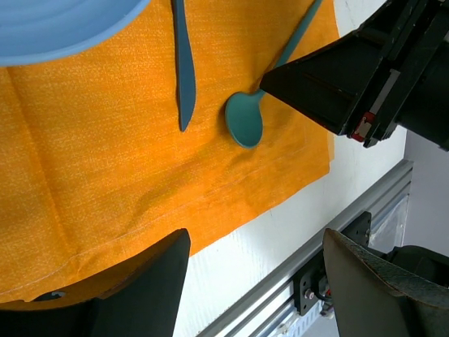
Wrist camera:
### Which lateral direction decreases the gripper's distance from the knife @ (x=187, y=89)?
Left

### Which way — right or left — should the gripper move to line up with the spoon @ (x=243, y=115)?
Left

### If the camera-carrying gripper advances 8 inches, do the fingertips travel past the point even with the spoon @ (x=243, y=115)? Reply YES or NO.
YES

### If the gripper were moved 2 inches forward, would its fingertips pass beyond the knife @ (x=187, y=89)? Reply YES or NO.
NO

